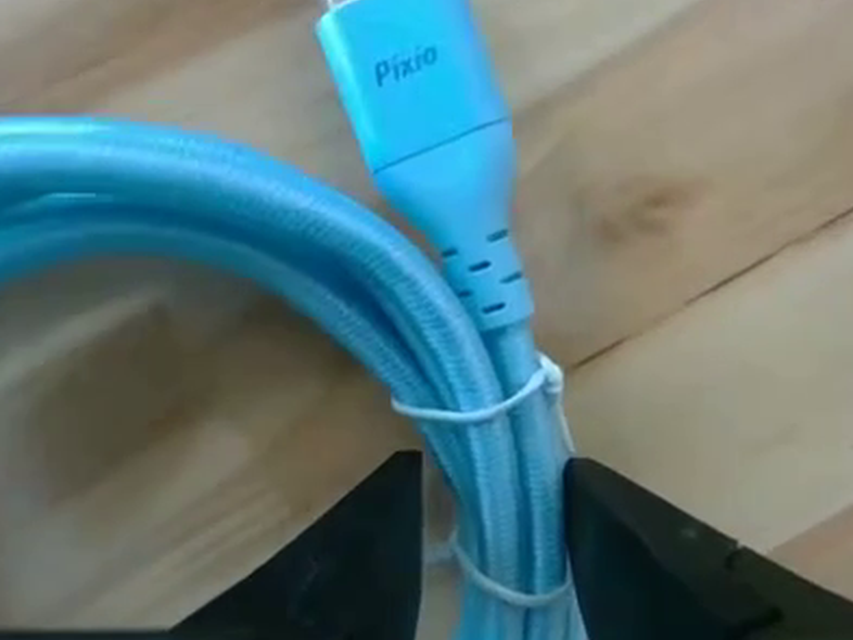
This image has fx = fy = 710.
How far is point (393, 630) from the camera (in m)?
0.080
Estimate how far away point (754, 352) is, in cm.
11.5
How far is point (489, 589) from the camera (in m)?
0.103
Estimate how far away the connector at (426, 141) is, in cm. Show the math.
Actual size ≈ 2.0 cm
Opposite edges: (367, 162), (508, 113)
Apparent size = √((508 − 367)² + (162 − 113)²) = 149 px
Distance from the camera = focal length × actual size ÷ apparent size = 710 × 2.0 ÷ 149 = 9.5 cm
